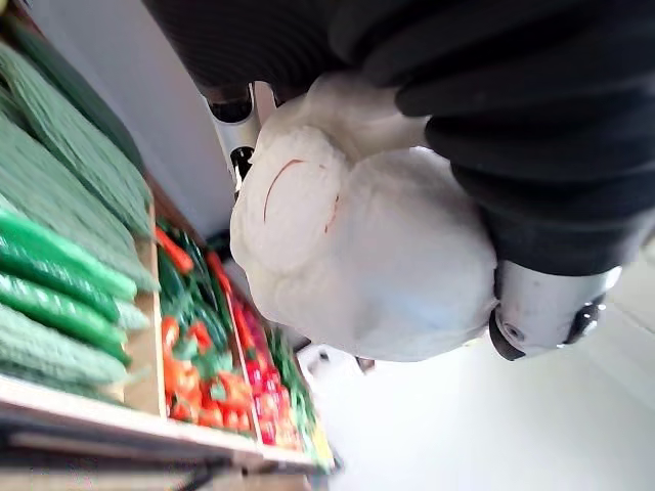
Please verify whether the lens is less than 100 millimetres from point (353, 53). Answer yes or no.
yes
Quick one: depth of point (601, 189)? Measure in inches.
It's 2.3 inches away.
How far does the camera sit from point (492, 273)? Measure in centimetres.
Around 8.8 centimetres.
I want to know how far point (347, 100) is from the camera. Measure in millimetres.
Its depth is about 86 millimetres.
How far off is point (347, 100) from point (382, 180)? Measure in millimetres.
Looks like 25 millimetres.
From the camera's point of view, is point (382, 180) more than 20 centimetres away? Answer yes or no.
no
